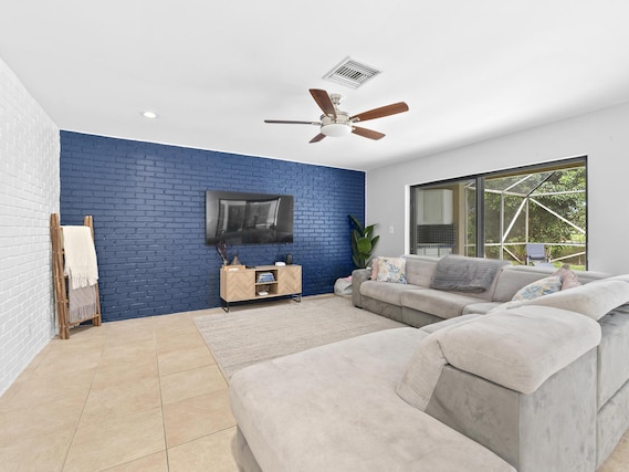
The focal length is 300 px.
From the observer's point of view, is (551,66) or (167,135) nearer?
(551,66)

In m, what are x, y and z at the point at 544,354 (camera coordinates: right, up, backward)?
(0.73, -0.38, -0.97)

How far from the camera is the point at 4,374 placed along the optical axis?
222 centimetres

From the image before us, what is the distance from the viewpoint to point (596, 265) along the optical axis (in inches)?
124

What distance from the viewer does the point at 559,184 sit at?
4305mm

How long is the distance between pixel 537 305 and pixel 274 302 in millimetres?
4003

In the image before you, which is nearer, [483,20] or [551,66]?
[483,20]

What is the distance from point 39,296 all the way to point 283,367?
2.92 meters

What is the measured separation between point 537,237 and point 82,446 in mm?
5689

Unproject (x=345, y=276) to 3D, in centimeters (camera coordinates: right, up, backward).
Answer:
(62, -82, -606)

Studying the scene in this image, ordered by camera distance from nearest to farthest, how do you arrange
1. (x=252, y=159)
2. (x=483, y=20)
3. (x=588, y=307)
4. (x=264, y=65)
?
(x=588, y=307) → (x=483, y=20) → (x=264, y=65) → (x=252, y=159)

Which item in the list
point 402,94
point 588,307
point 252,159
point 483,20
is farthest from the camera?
point 252,159

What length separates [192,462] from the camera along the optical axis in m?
1.54

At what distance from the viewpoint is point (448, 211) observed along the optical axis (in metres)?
4.97

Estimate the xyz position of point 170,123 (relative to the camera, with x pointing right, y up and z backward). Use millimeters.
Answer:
(-1660, 1303, -3482)

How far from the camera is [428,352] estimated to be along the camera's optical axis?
46.4 inches

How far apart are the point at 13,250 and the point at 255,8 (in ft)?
8.58

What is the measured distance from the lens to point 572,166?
11.3 ft

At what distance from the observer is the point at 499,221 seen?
4.64 m

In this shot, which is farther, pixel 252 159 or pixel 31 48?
pixel 252 159

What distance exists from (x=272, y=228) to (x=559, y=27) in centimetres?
406

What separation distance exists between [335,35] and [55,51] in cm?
197

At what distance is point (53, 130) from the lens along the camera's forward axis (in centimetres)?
347
